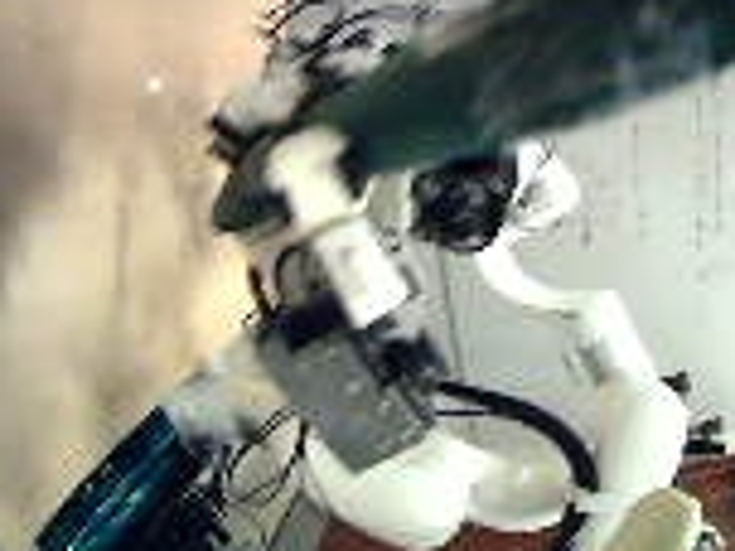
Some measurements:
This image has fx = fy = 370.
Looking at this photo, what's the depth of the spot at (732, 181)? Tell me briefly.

67.3 centimetres.

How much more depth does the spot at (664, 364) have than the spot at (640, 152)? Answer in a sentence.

The spot at (664, 364) sits 23.8 centimetres further back.

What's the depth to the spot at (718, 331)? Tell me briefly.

Approximately 88.0 centimetres.

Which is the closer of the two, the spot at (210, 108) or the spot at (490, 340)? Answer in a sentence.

The nearer one is the spot at (210, 108).

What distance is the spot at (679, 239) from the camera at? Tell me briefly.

About 81.9 centimetres.

